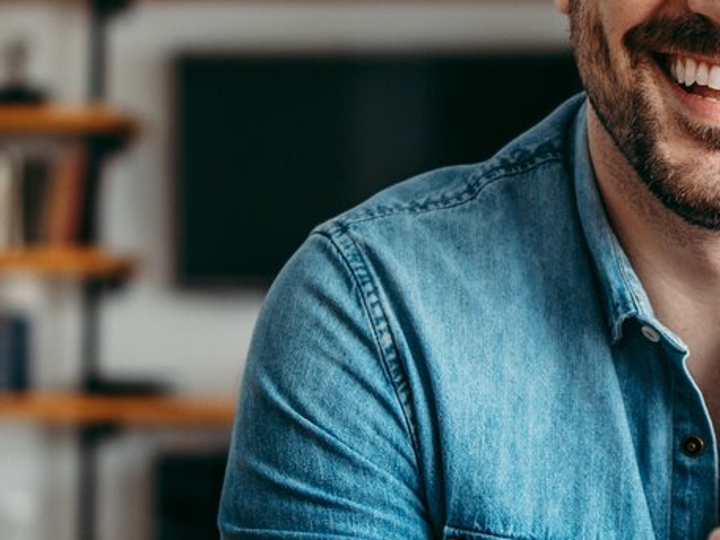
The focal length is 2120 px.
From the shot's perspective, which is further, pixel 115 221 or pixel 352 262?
pixel 115 221

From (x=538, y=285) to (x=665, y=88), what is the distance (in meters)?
0.16

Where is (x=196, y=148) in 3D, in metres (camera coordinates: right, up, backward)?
(-0.41, 0.30, -5.33)

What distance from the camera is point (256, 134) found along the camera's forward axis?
531cm

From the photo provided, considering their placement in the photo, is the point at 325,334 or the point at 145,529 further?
the point at 145,529

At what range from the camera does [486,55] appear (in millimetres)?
5235

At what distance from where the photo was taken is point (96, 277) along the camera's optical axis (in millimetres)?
5465

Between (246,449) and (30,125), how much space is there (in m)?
4.12

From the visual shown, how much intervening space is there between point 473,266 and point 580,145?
124 millimetres

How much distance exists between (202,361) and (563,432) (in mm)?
4218

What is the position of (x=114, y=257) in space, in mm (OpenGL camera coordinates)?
(-604, 31, -5297)

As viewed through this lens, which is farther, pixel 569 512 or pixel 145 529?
pixel 145 529

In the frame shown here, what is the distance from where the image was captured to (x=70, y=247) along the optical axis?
5.29 meters

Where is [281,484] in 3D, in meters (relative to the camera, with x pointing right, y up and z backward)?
(-0.04, -0.12, -1.23)

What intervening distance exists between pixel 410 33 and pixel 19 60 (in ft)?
3.22

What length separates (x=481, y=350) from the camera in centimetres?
127

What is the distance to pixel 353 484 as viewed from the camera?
1.22 metres

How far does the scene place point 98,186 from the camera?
5.30 metres

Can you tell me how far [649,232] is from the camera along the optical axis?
131 centimetres

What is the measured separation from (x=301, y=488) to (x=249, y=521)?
0.15ft

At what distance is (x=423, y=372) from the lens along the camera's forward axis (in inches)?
49.7
